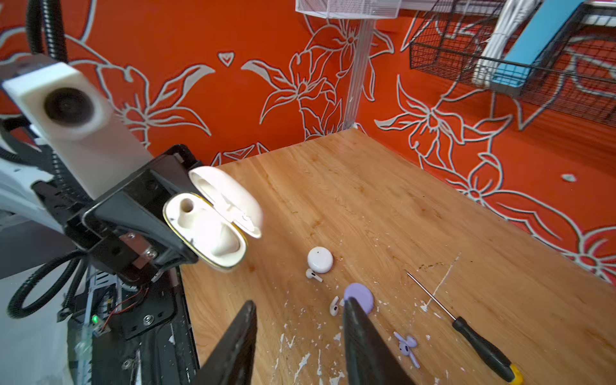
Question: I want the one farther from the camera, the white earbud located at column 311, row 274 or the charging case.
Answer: white earbud

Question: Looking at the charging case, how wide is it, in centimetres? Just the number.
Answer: 4.6

